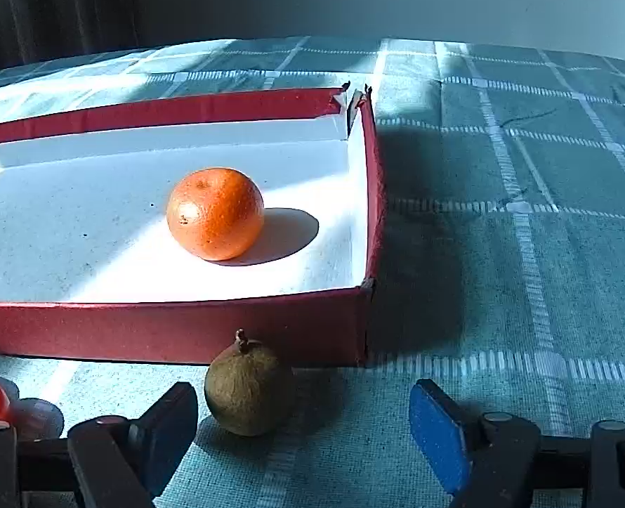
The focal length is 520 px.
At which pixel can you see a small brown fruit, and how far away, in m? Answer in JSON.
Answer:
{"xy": [248, 391], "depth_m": 0.151}

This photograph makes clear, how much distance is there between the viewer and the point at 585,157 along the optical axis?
0.311m

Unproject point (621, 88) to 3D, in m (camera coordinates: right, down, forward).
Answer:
(0.304, -0.165, 0.437)

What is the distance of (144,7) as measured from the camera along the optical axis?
1.230 m

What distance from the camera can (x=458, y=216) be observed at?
0.834 feet

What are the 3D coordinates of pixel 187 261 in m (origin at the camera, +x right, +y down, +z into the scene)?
(-0.057, 0.003, 0.237)

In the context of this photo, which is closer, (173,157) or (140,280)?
(140,280)

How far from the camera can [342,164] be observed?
0.302m

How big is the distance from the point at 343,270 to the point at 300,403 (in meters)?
0.072

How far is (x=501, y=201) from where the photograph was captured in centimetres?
26.3

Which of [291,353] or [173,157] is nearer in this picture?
[291,353]

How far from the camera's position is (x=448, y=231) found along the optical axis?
244 mm

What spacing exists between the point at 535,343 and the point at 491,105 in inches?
9.93

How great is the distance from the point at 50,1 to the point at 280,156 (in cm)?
111.1

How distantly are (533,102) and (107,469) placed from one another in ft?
1.348

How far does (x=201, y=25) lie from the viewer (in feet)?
3.954

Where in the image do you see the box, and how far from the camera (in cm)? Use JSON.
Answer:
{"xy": [85, 323], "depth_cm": 17.5}

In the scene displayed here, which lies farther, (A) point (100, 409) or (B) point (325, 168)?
(B) point (325, 168)

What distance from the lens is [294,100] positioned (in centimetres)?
32.0
